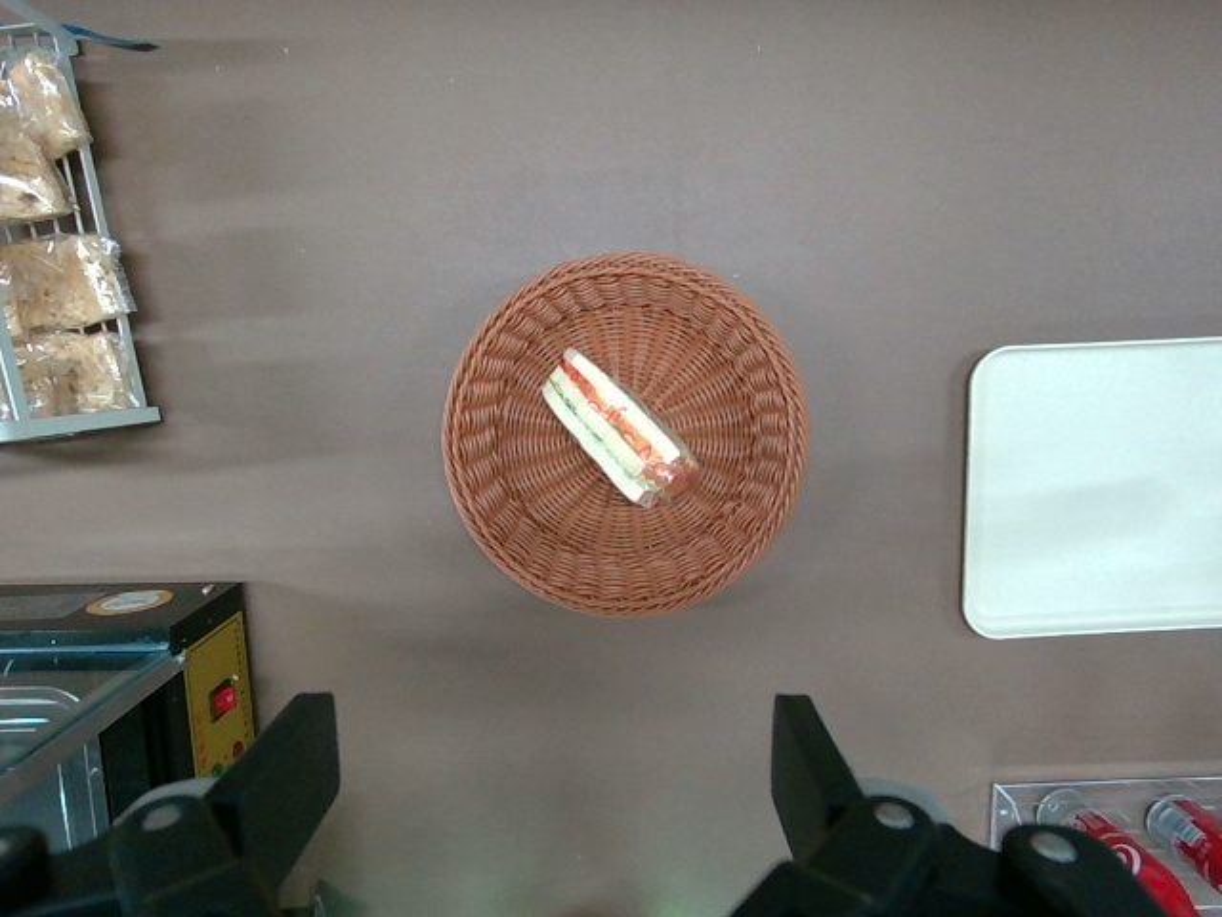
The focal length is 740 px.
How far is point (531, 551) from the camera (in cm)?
59.8
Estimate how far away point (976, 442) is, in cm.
62.6
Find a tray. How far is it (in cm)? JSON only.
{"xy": [1096, 478], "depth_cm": 63.4}
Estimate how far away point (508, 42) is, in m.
0.574
